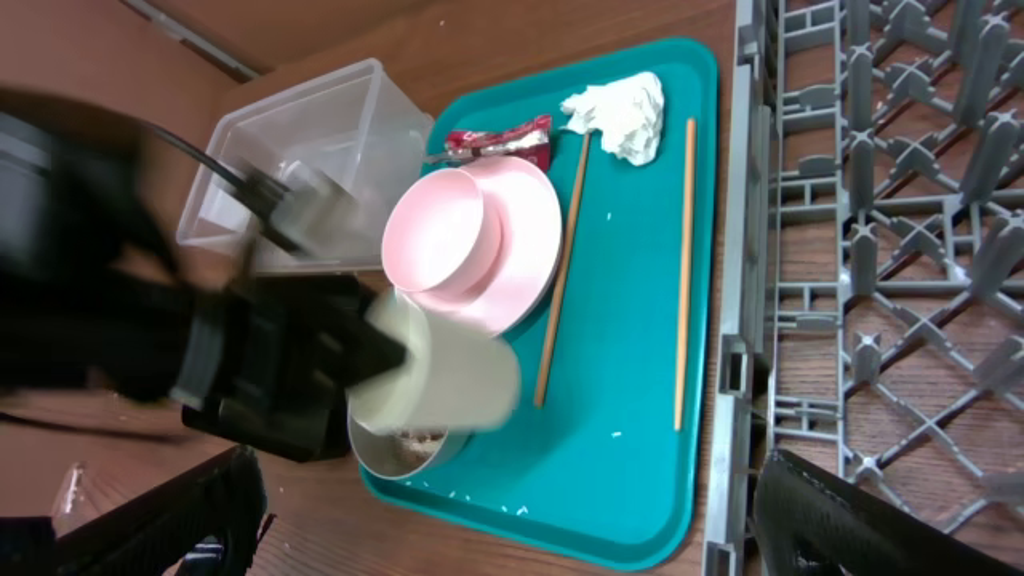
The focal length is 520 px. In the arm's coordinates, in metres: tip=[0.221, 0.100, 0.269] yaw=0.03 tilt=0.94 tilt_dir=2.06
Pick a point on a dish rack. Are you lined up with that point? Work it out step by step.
Dish rack: pixel (872, 312)
Where the gripper would land, going straight down: (708, 486)
Error right in the picture ≈ 0.088 m
Error up in the picture ≈ 0.096 m
Picture right, in the arm's axes = (cos(yaw), sin(yaw)) = (cos(0.03), sin(0.03)) = (1.000, 0.030)
Picture up, in the arm's axes = (-sin(yaw), cos(yaw)) = (-0.030, 1.000)
Move = error right × picture right + error up × picture up = 0.088 × (1.000, 0.030) + 0.096 × (-0.030, 1.000) = (0.085, 0.099) m
New position = tip + move = (0.221, 0.100) + (0.085, 0.099) = (0.306, 0.199) m
Distance to move = √(0.085² + 0.099²) = 0.130 m
Lined up (within 0.02 m)? 0.130 ≥ 0.02, so no
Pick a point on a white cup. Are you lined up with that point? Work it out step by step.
White cup: pixel (450, 391)
Where the gripper would land, going straight down: (708, 486)
Error right in the picture ≈ -0.131 m
Error up in the picture ≈ 0.051 m
Picture right, in the arm's axes = (cos(yaw), sin(yaw)) = (cos(0.03), sin(0.03)) = (1.000, 0.030)
Picture up, in the arm's axes = (-sin(yaw), cos(yaw)) = (-0.030, 1.000)
Move = error right × picture right + error up × picture up = -0.131 × (1.000, 0.030) + 0.051 × (-0.030, 1.000) = (-0.133, 0.047) m
New position = tip + move = (0.221, 0.100) + (-0.133, 0.047) = (0.088, 0.147) m
Distance to move = √((-0.133)² + 0.047²) = 0.141 m
Lined up (within 0.02 m)? 0.141 ≥ 0.02, so no
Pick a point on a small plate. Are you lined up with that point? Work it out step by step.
Small plate: pixel (500, 301)
Where the gripper would land, going straight down: (708, 486)
Error right in the picture ≈ -0.172 m
Error up in the picture ≈ 0.150 m
Picture right, in the arm's axes = (cos(yaw), sin(yaw)) = (cos(0.03), sin(0.03)) = (1.000, 0.030)
Picture up, in the arm's axes = (-sin(yaw), cos(yaw)) = (-0.030, 1.000)
Move = error right × picture right + error up × picture up = -0.172 × (1.000, 0.030) + 0.150 × (-0.030, 1.000) = (-0.176, 0.145) m
New position = tip + move = (0.221, 0.100) + (-0.176, 0.145) = (0.045, 0.245) m
Distance to move = √((-0.176)² + 0.145²) = 0.228 m
Lined up (within 0.02 m)? 0.228 ≥ 0.02, so no
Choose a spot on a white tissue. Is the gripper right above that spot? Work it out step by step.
White tissue: pixel (620, 106)
Where the gripper would land, going straight down: (708, 486)
Error right in the picture ≈ -0.044 m
Error up in the picture ≈ 0.283 m
Picture right, in the arm's axes = (cos(yaw), sin(yaw)) = (cos(0.03), sin(0.03)) = (1.000, 0.030)
Picture up, in the arm's axes = (-sin(yaw), cos(yaw)) = (-0.030, 1.000)
Move = error right × picture right + error up × picture up = -0.044 × (1.000, 0.030) + 0.283 × (-0.030, 1.000) = (-0.052, 0.282) m
New position = tip + move = (0.221, 0.100) + (-0.052, 0.282) = (0.169, 0.382) m
Distance to move = √((-0.052)² + 0.282²) = 0.287 m
Lined up (within 0.02 m)? 0.287 ≥ 0.02, so no
